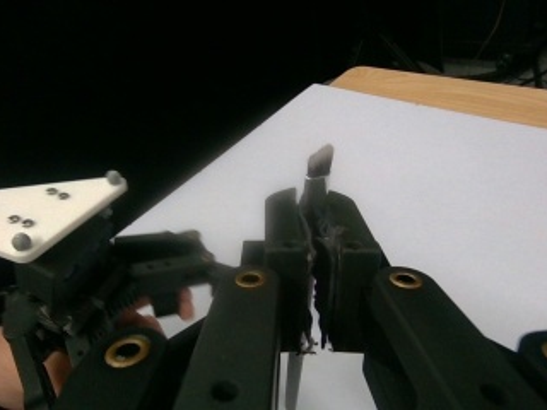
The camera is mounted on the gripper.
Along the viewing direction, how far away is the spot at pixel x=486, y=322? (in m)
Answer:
The spot at pixel x=486, y=322 sits about 0.274 m away.
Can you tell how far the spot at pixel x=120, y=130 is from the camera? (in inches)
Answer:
34.4 in.
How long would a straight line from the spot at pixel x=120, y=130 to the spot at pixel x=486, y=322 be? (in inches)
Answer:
Around 32.9 in, point to point.
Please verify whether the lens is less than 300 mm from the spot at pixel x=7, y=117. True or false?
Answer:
False.
